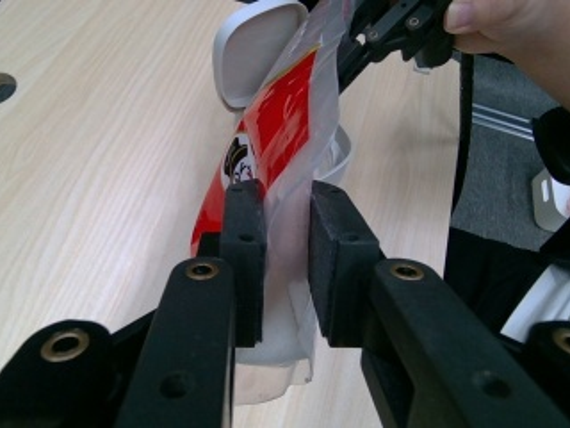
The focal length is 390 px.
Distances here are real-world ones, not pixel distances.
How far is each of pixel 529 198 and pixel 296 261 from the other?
50.20 inches

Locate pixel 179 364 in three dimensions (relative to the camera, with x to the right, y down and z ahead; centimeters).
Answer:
(-1.5, 2.1, 5.3)

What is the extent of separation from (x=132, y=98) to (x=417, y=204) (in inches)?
12.95

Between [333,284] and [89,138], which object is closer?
[333,284]

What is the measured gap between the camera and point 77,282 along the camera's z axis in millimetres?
326

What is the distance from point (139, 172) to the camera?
383mm

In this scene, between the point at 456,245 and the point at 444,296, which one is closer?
the point at 444,296

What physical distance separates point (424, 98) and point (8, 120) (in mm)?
470

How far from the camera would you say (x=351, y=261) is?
8.4 centimetres

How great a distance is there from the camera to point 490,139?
1.257m

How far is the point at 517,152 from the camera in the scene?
1246 mm

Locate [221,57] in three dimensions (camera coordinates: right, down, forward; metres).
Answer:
(-0.041, -0.100, 0.246)

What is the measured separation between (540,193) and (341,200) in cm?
123.9

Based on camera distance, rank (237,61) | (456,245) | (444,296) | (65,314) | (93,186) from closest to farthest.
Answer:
(444,296) < (237,61) < (65,314) < (93,186) < (456,245)

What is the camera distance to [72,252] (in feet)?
1.107

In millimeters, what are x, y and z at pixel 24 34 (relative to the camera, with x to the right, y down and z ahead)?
(-323, -222, 452)

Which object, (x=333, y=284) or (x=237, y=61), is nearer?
(x=333, y=284)

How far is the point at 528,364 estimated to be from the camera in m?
0.065

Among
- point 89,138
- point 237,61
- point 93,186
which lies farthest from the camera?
point 89,138

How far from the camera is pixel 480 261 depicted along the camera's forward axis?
0.459 m

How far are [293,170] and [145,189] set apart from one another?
0.299m

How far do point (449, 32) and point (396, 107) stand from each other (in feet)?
0.593

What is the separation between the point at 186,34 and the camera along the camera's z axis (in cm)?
47.9
